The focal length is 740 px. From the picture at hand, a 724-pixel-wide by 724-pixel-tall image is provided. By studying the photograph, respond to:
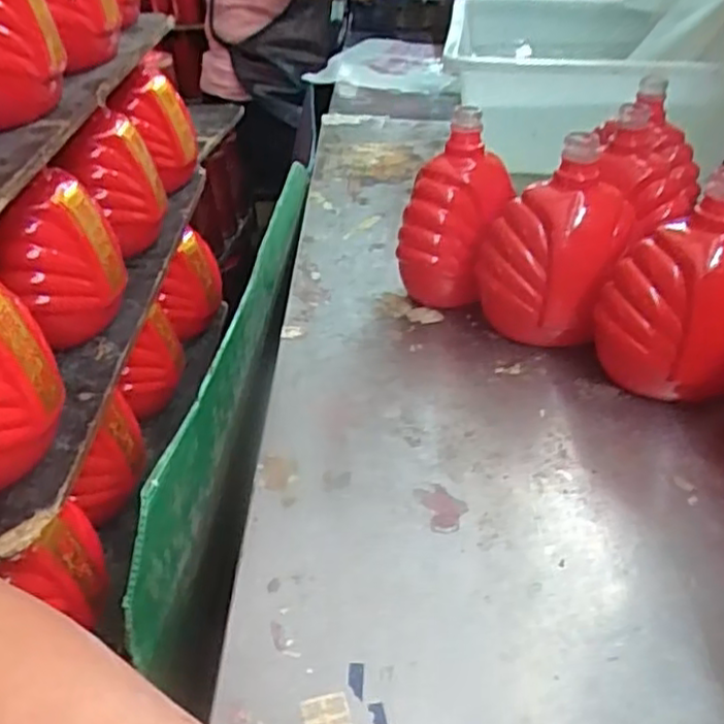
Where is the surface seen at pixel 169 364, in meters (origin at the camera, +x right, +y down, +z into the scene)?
(-0.200, 0.003, 0.764)

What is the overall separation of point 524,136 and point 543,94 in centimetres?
7.7

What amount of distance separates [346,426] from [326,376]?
66 millimetres

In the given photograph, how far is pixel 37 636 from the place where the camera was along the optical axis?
0.270 meters

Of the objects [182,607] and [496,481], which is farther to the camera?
[182,607]

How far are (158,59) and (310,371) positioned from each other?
491 mm

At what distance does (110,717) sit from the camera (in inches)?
9.35

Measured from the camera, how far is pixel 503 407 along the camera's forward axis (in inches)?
21.33

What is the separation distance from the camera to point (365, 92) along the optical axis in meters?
0.987

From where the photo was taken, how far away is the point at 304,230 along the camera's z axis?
29.14 inches

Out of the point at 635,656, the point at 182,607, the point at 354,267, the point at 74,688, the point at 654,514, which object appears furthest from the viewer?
the point at 354,267

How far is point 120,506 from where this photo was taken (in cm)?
65.6

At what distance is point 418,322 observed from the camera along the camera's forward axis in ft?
2.079

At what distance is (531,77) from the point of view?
67.2 centimetres

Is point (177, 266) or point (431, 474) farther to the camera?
point (177, 266)

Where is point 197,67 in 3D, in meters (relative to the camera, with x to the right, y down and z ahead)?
(-0.273, -0.488, 1.220)

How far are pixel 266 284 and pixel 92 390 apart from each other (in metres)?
0.201

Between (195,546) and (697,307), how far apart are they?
0.398m

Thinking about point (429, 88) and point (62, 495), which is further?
point (429, 88)

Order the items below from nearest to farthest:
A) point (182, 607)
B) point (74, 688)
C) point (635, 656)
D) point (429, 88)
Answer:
point (74, 688) → point (635, 656) → point (182, 607) → point (429, 88)

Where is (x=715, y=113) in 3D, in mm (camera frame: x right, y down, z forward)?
(389, -273, 810)

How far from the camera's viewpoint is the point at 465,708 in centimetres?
35.4
